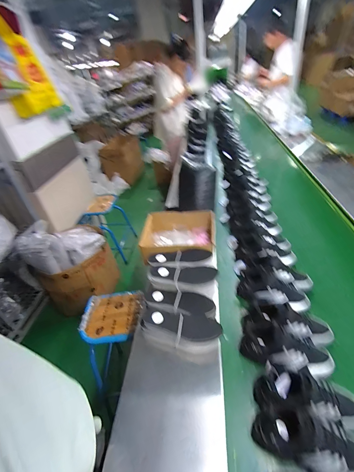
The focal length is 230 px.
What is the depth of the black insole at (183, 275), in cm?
72.5
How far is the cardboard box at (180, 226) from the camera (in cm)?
90.3
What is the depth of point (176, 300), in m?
0.675
